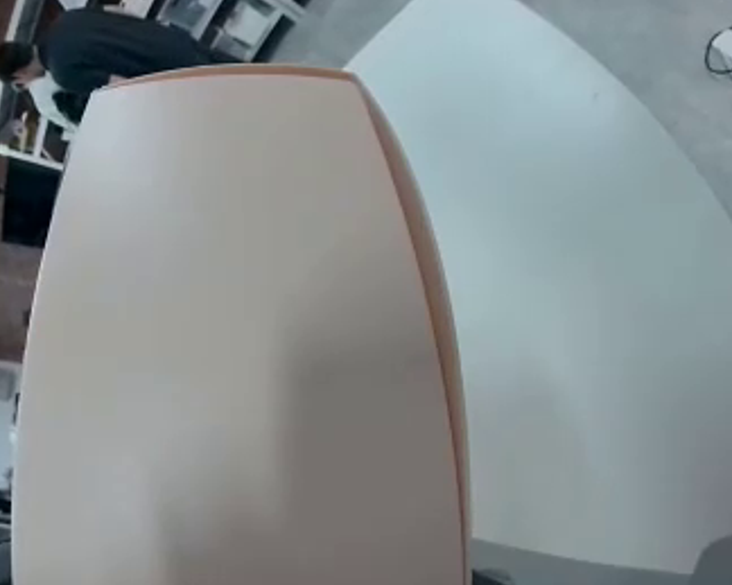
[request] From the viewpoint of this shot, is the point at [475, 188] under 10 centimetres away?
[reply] No.
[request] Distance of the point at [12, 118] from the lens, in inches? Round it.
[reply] 72 inches from the camera.
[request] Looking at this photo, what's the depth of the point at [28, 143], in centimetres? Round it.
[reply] Around 183 centimetres.
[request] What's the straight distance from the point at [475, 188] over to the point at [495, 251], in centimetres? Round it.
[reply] Roughly 5 centimetres in a straight line.
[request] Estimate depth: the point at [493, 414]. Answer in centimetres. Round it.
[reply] The camera is 24 centimetres from the point at [493, 414].
